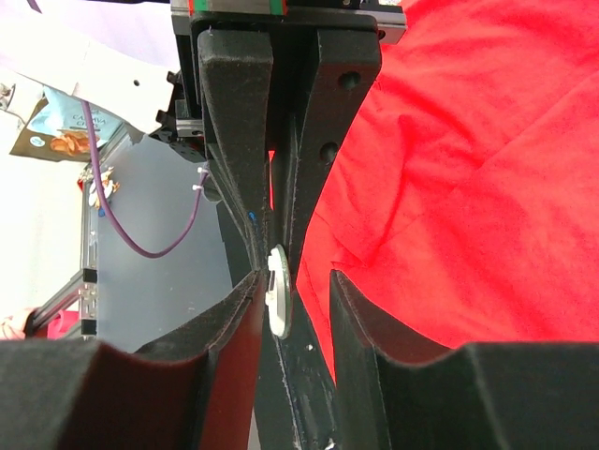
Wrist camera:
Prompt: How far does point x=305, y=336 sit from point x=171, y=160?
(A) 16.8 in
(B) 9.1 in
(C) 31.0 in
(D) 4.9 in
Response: (A) 16.8 in

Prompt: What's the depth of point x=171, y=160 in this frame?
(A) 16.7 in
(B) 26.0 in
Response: (B) 26.0 in

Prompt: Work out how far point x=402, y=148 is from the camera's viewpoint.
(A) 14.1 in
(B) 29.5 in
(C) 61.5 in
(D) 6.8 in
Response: (A) 14.1 in

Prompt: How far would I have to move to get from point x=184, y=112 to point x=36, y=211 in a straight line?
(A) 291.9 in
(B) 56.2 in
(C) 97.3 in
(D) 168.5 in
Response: (C) 97.3 in

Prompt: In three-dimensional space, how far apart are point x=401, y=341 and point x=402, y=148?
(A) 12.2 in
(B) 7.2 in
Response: (A) 12.2 in

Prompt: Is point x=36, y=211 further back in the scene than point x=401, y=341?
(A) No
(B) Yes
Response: (B) Yes

